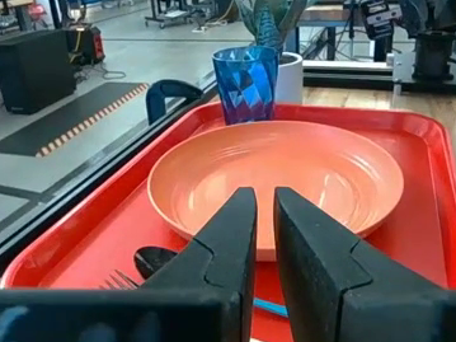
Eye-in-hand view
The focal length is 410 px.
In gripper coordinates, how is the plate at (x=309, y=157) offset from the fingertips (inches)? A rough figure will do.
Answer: Right 3 in, down 5 in, forward 14 in
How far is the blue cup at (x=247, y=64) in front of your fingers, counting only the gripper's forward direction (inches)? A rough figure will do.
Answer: 16 in
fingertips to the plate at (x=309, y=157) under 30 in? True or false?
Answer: True
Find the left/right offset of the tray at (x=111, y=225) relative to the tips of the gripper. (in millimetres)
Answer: Left 130 mm
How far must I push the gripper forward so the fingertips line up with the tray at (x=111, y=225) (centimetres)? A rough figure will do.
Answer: 25 cm
